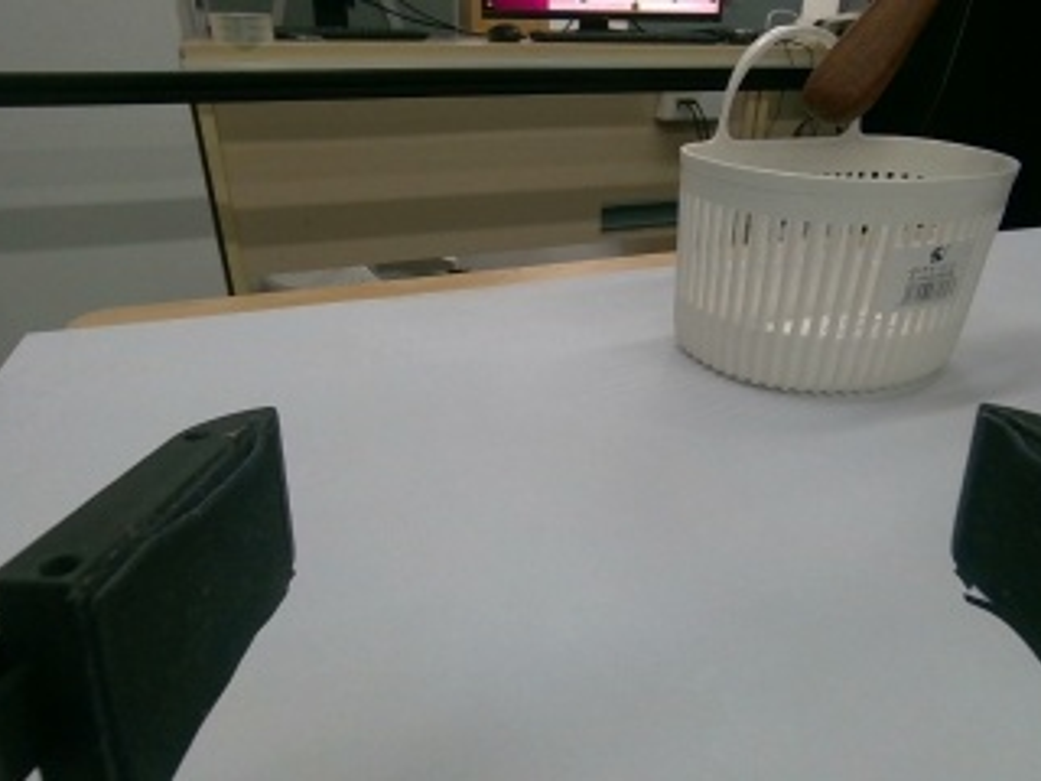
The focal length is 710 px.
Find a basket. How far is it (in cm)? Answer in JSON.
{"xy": [837, 226], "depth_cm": 29.3}
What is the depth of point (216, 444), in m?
0.08
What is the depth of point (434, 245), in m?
1.50
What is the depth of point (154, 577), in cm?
6.4
